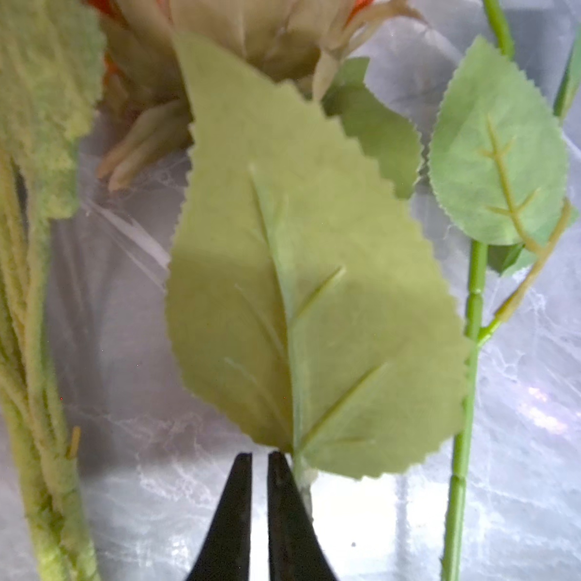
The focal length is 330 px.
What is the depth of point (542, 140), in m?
0.094
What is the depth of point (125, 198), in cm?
11.3
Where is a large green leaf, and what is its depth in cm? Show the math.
Pixel: (496, 162)
Edges: (446, 91), (547, 223)
Span in pixels = √((547 − 446)² + (223 − 91)²) = 166 px
Real span ≈ 4.8 cm
Distance from the camera = focal length × real span / span in pixels = 330 × 4.8 / 166 = 9.5 cm
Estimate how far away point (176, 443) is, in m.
0.115
